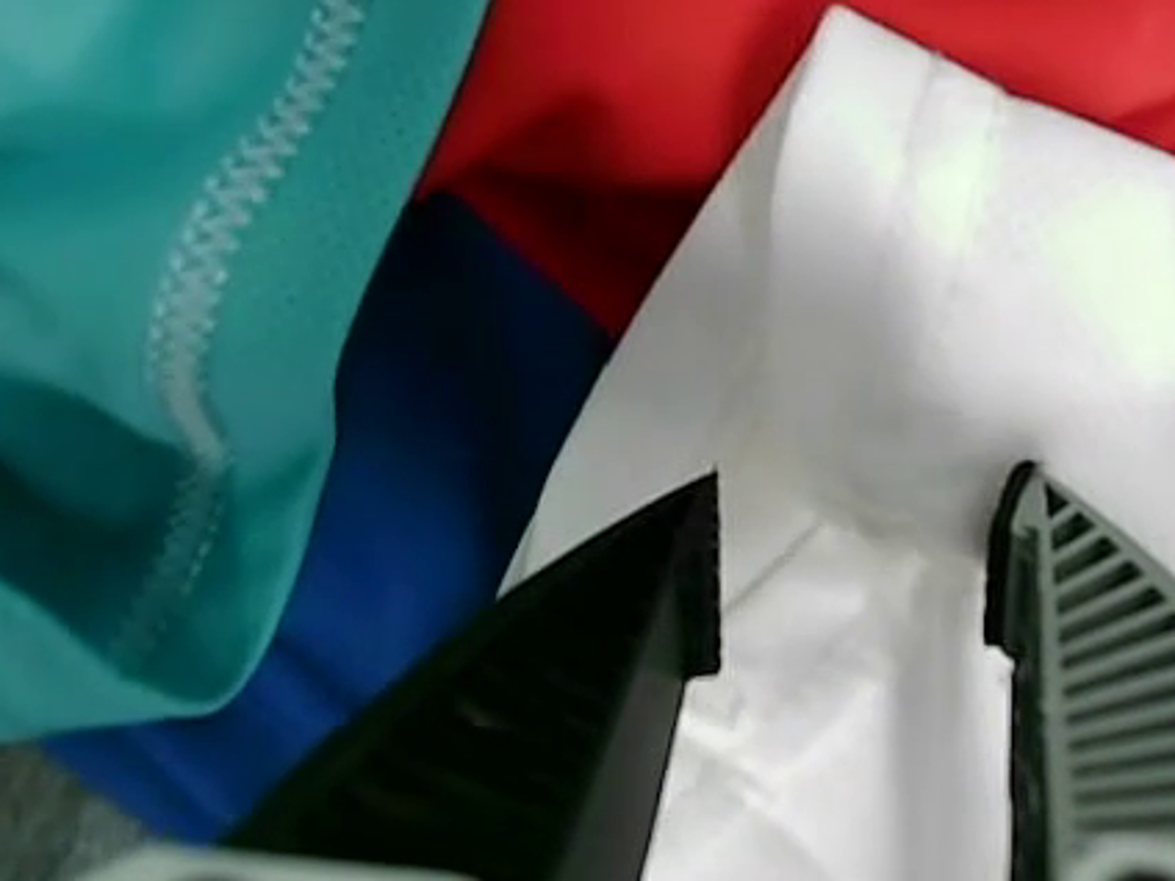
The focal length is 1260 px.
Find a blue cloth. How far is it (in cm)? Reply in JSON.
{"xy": [472, 361], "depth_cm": 14.9}
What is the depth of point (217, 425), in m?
0.130
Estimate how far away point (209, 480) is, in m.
0.144
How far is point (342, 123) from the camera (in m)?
0.117
